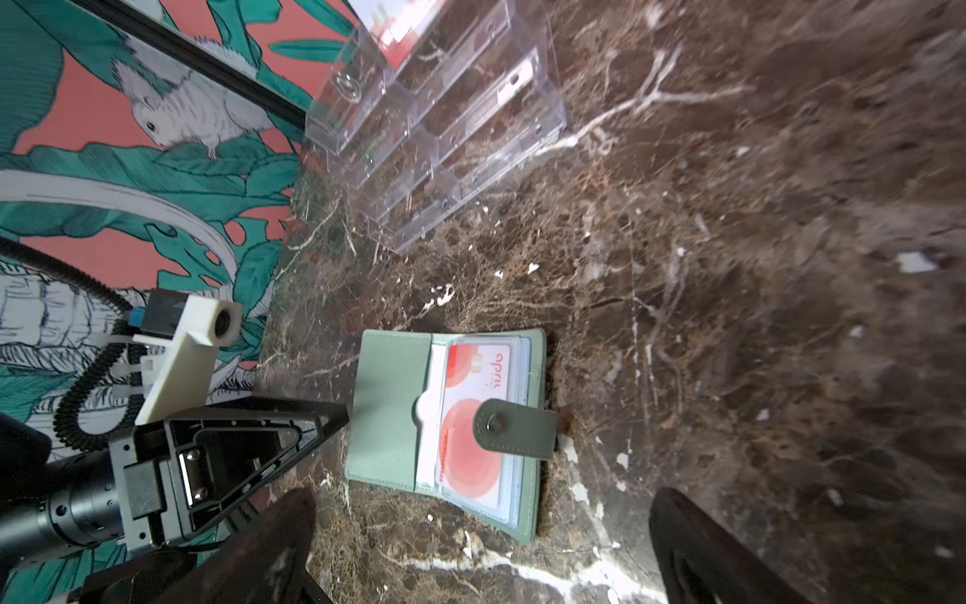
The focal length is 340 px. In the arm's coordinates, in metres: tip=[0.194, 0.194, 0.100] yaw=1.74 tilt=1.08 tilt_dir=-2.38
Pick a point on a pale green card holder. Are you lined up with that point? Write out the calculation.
Pale green card holder: pixel (394, 355)
Spot straight below the gripper: (617, 483)
Offset right in the image ~ -0.168 m
Offset up in the image ~ 0.080 m
Image right, in the arm's axes = (cos(yaw), sin(yaw)) = (cos(1.74), sin(1.74)) = (-0.168, 0.986)
Image up, in the arm's axes = (-sin(yaw), cos(yaw)) = (-0.986, -0.168)
Move = offset right * image right + offset up * image up = -0.168 * (-0.168, 0.986) + 0.080 * (-0.986, -0.168) = (-0.051, -0.179) m
Target = tip + move = (0.194, 0.194) + (-0.051, -0.179) = (0.143, 0.015) m
Length of the move = sqrt((-0.051)**2 + (-0.179)**2) = 0.186 m
Lined up (within 0.02 m)? 0.186 >= 0.02, so no
